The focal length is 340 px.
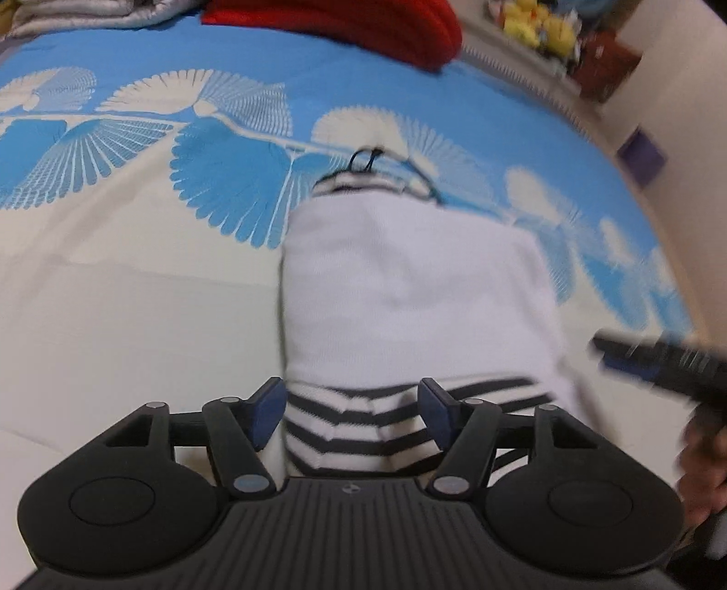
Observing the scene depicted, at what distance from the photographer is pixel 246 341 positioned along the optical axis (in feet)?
0.741

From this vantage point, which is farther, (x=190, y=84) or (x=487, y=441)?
(x=190, y=84)

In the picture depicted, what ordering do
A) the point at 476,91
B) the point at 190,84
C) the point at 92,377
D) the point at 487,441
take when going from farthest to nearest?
1. the point at 476,91
2. the point at 190,84
3. the point at 92,377
4. the point at 487,441

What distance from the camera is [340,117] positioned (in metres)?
0.417

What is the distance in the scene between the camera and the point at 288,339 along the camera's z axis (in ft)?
0.673

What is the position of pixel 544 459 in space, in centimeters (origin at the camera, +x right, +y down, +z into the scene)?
(4.1, 3.7, 6.3)

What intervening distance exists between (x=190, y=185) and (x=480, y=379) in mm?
285

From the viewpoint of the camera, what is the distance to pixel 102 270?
0.204 metres

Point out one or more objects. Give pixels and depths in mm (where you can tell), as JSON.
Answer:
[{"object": "thin dark cord", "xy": [363, 159]}, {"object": "small garment", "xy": [409, 290], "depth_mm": 205}]

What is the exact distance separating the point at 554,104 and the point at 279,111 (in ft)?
4.219

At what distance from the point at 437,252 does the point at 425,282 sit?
2.4 centimetres

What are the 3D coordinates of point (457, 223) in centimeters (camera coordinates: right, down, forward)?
(6.8, -5.2, 23.5)

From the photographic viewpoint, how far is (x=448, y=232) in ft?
0.745

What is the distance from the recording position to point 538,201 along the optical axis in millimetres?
518

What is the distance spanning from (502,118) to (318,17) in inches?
18.40

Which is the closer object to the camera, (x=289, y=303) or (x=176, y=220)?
(x=289, y=303)

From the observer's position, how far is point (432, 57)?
0.615m

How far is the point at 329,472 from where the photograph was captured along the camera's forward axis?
0.508 feet
